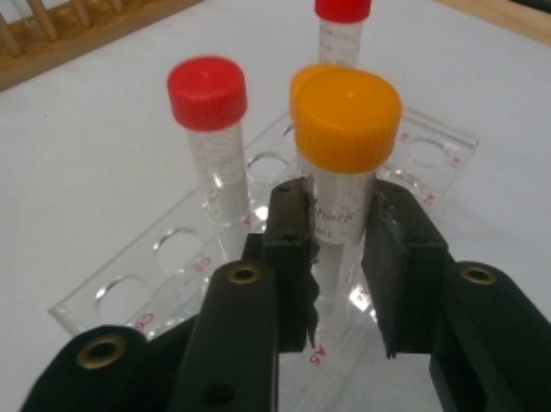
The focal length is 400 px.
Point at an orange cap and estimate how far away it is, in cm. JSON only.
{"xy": [345, 103], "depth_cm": 6.4}
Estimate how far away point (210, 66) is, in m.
0.108
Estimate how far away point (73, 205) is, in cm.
23.9
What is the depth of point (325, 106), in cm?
6.3
